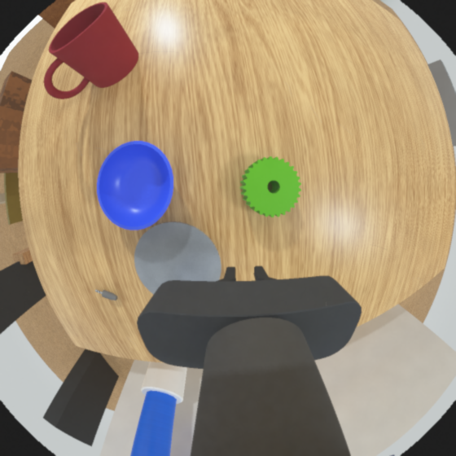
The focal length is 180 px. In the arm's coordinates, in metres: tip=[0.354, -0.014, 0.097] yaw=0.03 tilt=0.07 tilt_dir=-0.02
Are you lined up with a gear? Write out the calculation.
Gear: at (281, 186)
Where the gripper would land: (239, 254)
Gap right in the image ≈ 0.035 m
Gap up in the image ≈ 0.070 m
Image right, in the arm's axes = (cos(yaw), sin(yaw)) = (cos(0.03), sin(0.03)) = (1.000, 0.030)
Image up, in the arm's axes = (-sin(yaw), cos(yaw)) = (-0.030, 1.000)
Move = gap right · image right + gap up · image up = 0.035 · (1.000, 0.030) + 0.070 · (-0.030, 1.000) = (0.033, 0.071) m
Goal = tip + move = (0.354, -0.014) + (0.033, 0.071) = (0.387, 0.057) m
Distance to move = √(0.033² + 0.071²) = 0.078 m
Lined up (within 0.02 m)? 0.078 ≥ 0.02, so no
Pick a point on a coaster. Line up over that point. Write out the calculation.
Coaster: at (176, 255)
Where the gripper would land: (239, 254)
Gap right in the image ≈ -0.066 m
Gap up in the image ≈ 0.002 m
Image right, in the arm's axes = (cos(yaw), sin(yaw)) = (cos(0.03), sin(0.03)) = (1.000, 0.030)
Image up, in the arm's axes = (-sin(yaw), cos(yaw)) = (-0.030, 1.000)
Move = gap right · image right + gap up · image up = -0.066 · (1.000, 0.030) + 0.002 · (-0.030, 1.000) = (-0.066, 0.000) m
Goal = tip + move = (0.354, -0.014) + (-0.066, 0.000) = (0.288, -0.014) m
Distance to move = √((-0.066)² + 0.000²) = 0.066 m
Lined up before the move (within 0.02 m)? 0.066 ≥ 0.02, so no
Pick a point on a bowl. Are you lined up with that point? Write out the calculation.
Bowl: at (135, 185)
Where the gripper would land: (239, 254)
Gap right in the image ≈ -0.104 m
Gap up in the image ≈ 0.076 m
Image right, in the arm's axes = (cos(yaw), sin(yaw)) = (cos(0.03), sin(0.03)) = (1.000, 0.030)
Image up, in the arm's axes = (-sin(yaw), cos(yaw)) = (-0.030, 1.000)
Move = gap right · image right + gap up · image up = -0.104 · (1.000, 0.030) + 0.076 · (-0.030, 1.000) = (-0.106, 0.073) m
Goal = tip + move = (0.354, -0.014) + (-0.106, 0.073) = (0.248, 0.059) m
Distance to move = √((-0.106)² + 0.073²) = 0.129 m
Lined up (within 0.02 m)? 0.129 ≥ 0.02, so no
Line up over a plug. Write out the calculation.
Plug: at (107, 295)
Where the gripper would land: (239, 254)
Gap right in the image ≈ -0.167 m
Gap up in the image ≈ -0.053 m
Image right, in the arm's axes = (cos(yaw), sin(yaw)) = (cos(0.03), sin(0.03)) = (1.000, 0.030)
Image up, in the arm's axes = (-sin(yaw), cos(yaw)) = (-0.030, 1.000)
Move = gap right · image right + gap up · image up = -0.167 · (1.000, 0.030) + (-0.053) · (-0.030, 1.000) = (-0.165, -0.058) m
Goal = tip + move = (0.354, -0.014) + (-0.165, -0.058) = (0.189, -0.072) m
Distance to move = √((-0.165)² + (-0.058)²) = 0.175 m
Lined up before the move (within 0.02 m)? 0.175 ≥ 0.02, so no
